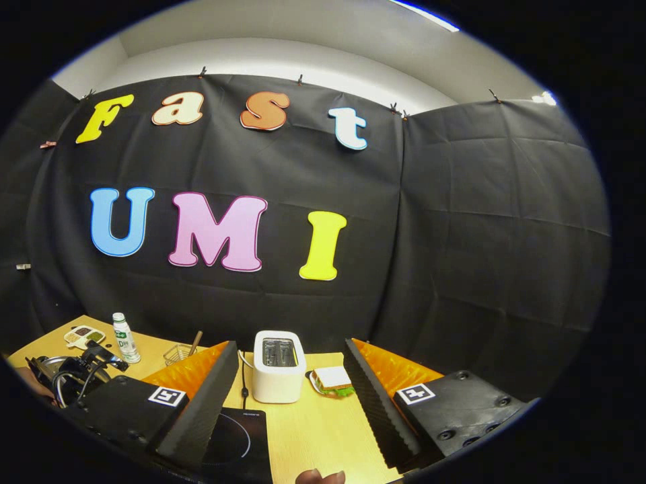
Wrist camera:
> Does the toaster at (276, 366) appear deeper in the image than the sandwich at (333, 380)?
no
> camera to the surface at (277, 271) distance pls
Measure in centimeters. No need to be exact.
83 cm
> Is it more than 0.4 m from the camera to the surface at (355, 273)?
yes
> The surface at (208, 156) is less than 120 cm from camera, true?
yes
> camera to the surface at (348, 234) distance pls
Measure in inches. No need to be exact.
37 in
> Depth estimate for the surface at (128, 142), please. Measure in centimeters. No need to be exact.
54 cm
